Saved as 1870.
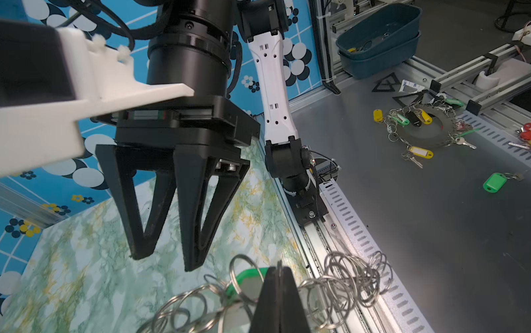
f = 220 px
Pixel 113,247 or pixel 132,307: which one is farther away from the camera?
pixel 113,247
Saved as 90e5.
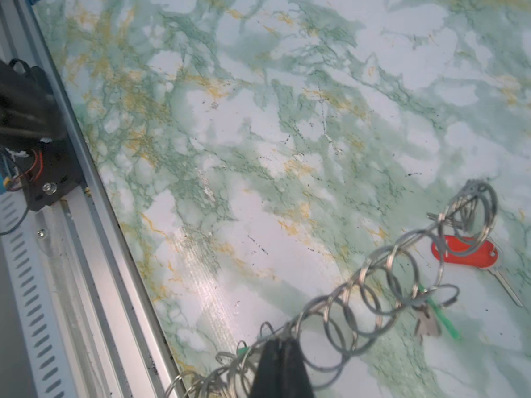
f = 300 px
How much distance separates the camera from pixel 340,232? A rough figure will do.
28 cm
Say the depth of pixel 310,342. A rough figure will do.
27 cm
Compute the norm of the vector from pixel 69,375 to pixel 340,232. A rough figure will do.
30 cm
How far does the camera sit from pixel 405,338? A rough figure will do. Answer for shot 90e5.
25 cm
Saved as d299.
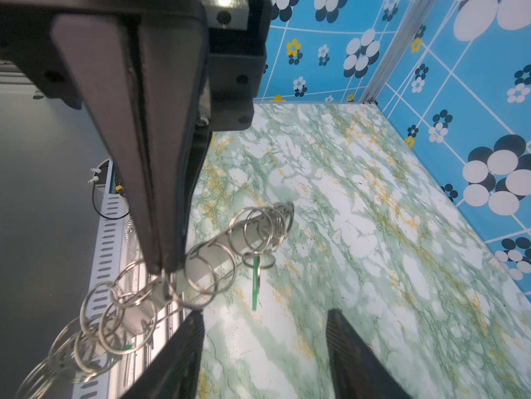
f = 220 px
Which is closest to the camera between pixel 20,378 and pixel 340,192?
pixel 20,378
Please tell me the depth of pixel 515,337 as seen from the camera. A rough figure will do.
44 cm
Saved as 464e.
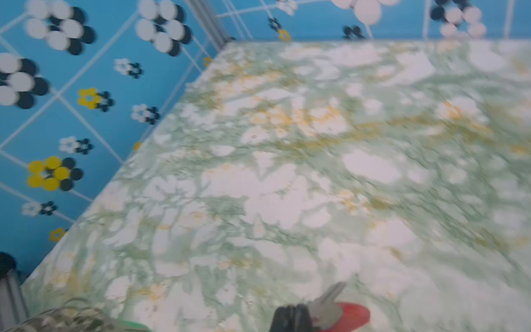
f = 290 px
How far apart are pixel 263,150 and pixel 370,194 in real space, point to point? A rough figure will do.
21 cm
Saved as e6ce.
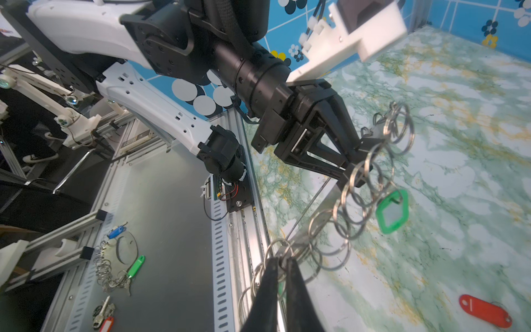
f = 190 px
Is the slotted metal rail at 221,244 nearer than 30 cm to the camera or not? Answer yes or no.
no
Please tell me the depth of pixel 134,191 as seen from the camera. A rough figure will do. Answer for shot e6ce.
62 cm
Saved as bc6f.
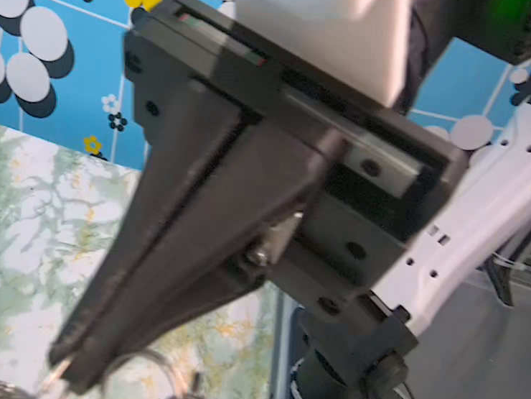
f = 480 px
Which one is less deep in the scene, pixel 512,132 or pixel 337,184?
pixel 337,184
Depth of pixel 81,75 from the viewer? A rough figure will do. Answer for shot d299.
7 cm
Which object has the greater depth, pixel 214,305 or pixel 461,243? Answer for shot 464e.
pixel 214,305
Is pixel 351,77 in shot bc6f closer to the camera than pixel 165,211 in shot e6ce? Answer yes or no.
yes
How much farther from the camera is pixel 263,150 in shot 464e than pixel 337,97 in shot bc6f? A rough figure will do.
36 cm
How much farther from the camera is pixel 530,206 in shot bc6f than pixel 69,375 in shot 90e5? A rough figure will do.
12 cm
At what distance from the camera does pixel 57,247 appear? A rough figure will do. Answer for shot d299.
37 cm
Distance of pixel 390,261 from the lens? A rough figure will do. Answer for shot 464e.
31 cm
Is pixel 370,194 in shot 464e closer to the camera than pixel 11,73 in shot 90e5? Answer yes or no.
no
